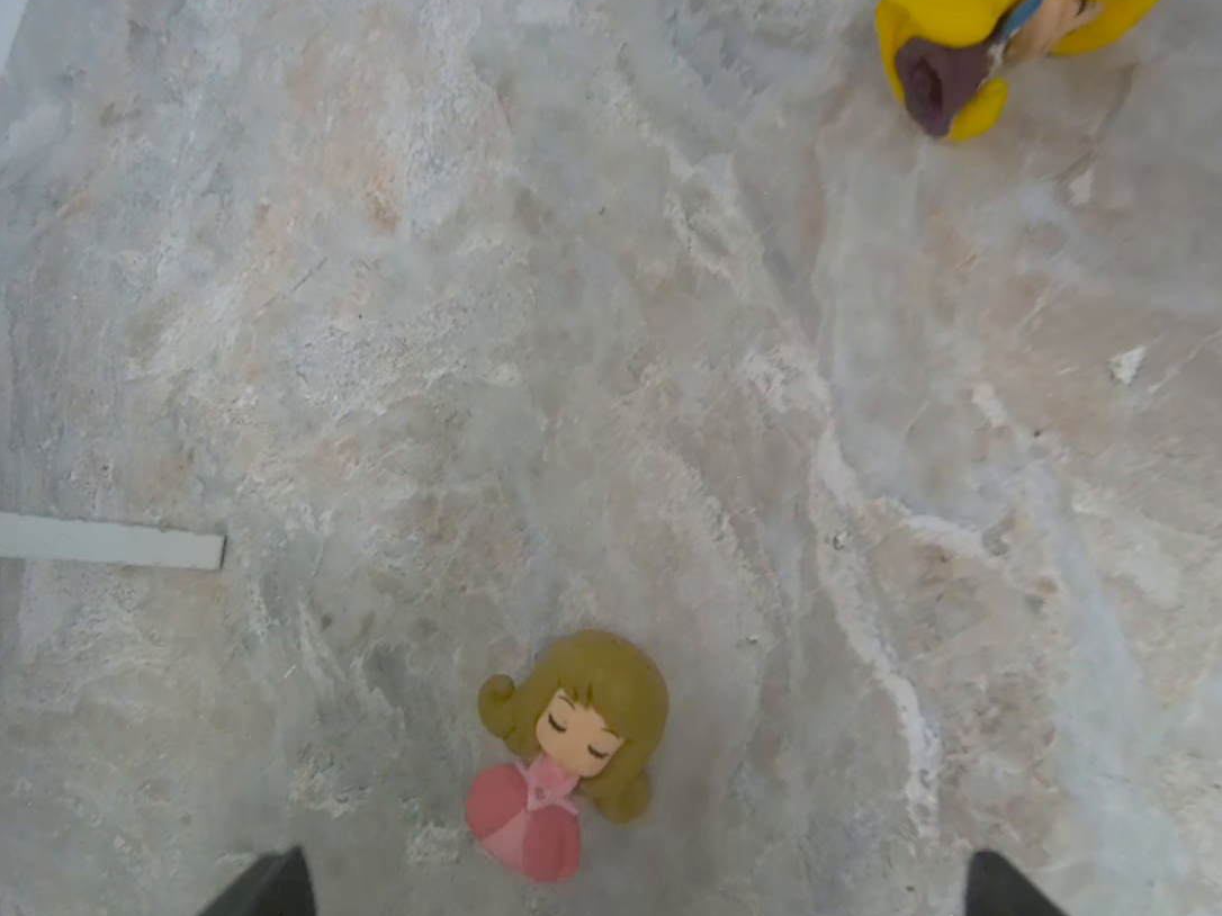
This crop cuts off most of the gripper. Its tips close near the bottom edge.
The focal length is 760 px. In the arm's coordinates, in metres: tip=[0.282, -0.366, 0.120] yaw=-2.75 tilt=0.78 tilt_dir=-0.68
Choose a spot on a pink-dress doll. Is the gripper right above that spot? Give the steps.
Pink-dress doll: at (572, 762)
Where the gripper would land: (804, 758)
Offset right in the picture ≈ -0.049 m
Offset up in the picture ≈ 0.000 m
Picture right, in the arm's axes = (cos(yaw), sin(yaw)) = (cos(-2.75), sin(-2.75)) = (-0.924, -0.382)
Picture up, in the arm's axes = (-sin(yaw), cos(yaw)) = (0.382, -0.924)
Move = offset right × picture right + offset up × picture up = -0.049 × (-0.924, -0.382) + 0.000 × (0.382, -0.924) = (0.045, 0.019) m
Target = tip + move = (0.282, -0.366) + (0.045, 0.019) = (0.327, -0.347) m
Distance to move = √(0.045² + 0.019²) = 0.049 m
Lined up (within 0.02 m)? 0.049 ≥ 0.02, so no
